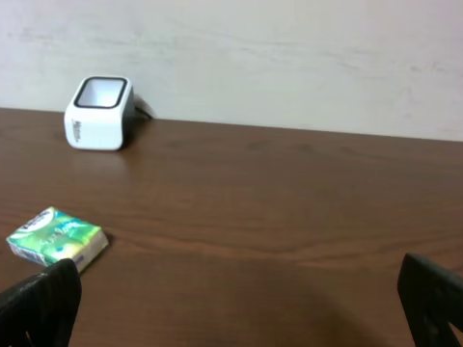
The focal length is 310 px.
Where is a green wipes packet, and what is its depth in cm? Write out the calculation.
Position in the image: (57, 237)
Endpoints: (22, 226), (94, 256)
Size in the image = sqrt((94 - 22)^2 + (256 - 226)^2) = 78 px
Actual size: about 7.4 cm
Distance from the camera = focal length * actual size / size in the image = 310 * 7.4 / 78 = 29.4 cm
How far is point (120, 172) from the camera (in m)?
0.446
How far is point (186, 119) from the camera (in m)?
0.600
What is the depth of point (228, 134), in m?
0.563
